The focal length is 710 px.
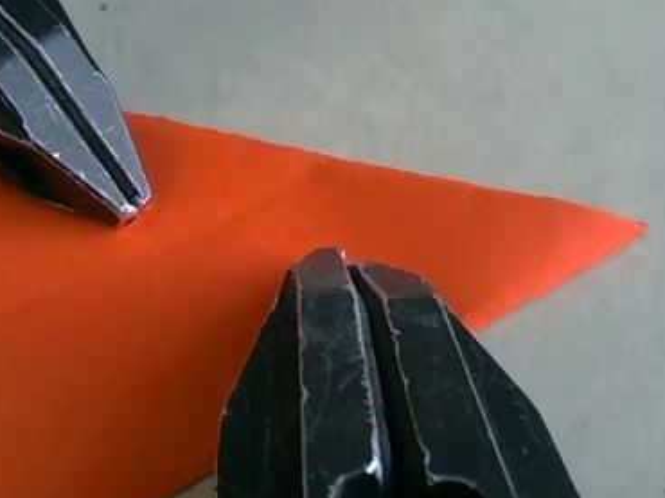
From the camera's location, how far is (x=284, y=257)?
0.368 ft

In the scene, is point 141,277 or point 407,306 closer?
point 407,306

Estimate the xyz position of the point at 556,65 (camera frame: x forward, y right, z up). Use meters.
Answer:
(0.143, 0.046, 0.037)

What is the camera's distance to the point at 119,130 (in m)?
0.109

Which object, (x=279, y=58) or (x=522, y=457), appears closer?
(x=522, y=457)

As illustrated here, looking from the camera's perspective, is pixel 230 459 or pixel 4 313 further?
pixel 4 313

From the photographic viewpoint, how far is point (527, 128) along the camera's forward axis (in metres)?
0.132

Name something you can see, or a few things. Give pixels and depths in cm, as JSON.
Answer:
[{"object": "point", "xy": [610, 231], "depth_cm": 11.8}]

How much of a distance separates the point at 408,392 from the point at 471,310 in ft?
0.144

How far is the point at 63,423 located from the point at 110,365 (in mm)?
10

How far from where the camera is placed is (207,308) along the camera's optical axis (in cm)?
10.7

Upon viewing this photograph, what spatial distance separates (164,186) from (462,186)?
0.169ft

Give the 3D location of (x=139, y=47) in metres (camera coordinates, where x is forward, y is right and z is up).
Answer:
(0.144, -0.041, 0.042)

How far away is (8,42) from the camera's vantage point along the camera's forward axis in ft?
0.340

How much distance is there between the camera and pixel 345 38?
0.481ft

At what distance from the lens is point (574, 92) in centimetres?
13.8

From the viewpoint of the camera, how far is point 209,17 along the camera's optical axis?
150 millimetres

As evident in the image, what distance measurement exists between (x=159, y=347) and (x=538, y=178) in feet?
0.231
